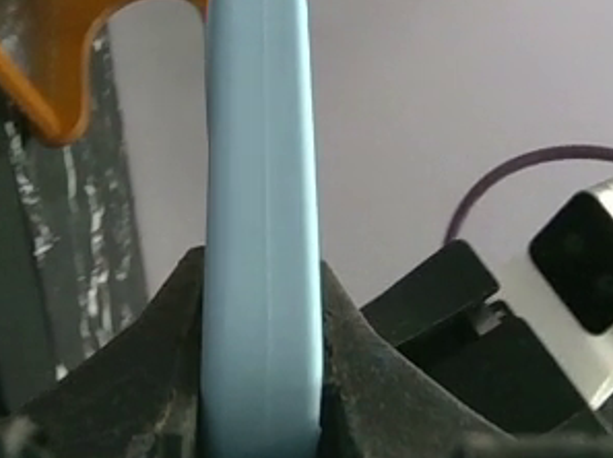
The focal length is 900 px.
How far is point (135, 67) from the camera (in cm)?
88.2
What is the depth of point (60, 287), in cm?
62.9
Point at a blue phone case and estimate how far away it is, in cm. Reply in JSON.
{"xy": [263, 135], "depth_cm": 10.7}
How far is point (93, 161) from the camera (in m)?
0.74
